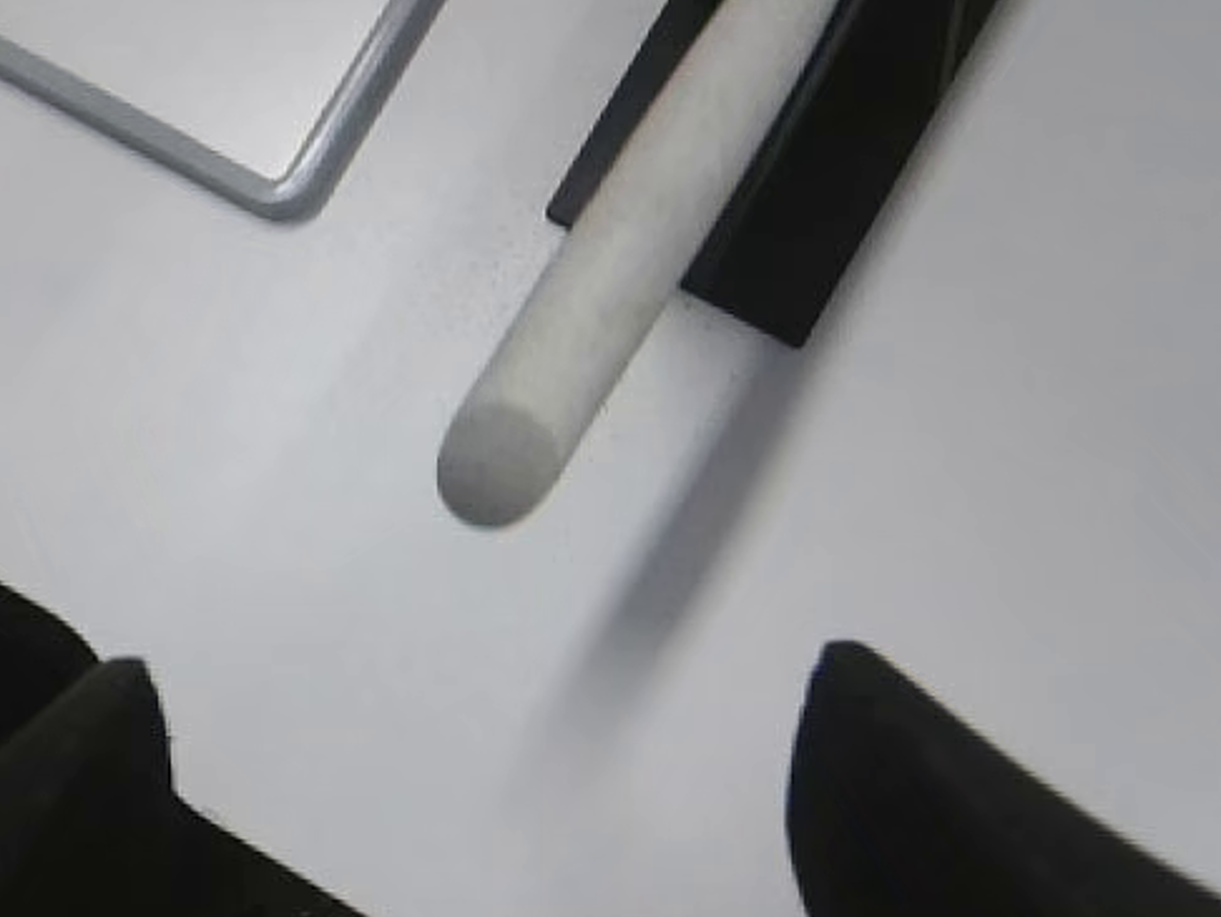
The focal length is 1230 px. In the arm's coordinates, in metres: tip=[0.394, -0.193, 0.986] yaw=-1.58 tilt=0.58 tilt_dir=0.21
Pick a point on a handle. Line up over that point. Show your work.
Handle: pixel (606, 285)
Going straight down, the gripper lands at: (584, 700)
Gap right in the picture ≈ 0.011 m
Gap up in the picture ≈ 0.064 m
Picture right, in the arm's axes = (cos(yaw), sin(yaw)) = (cos(-1.58), sin(-1.58)) = (-0.009, -1.000)
Picture up, in the arm's axes = (-sin(yaw), cos(yaw)) = (1.000, -0.009)
Move = gap right * picture right + gap up * picture up = 0.011 * (-0.009, -1.000) + 0.064 * (1.000, -0.009) = (0.064, -0.012) m
Target = tip + move = (0.394, -0.193) + (0.064, -0.012) = (0.458, -0.205) m
Length of the move = sqrt(0.064^2 + (-0.012)^2) = 0.065 m
Lined up to begin with (within 0.02 m)? 0.065 >= 0.02, so no
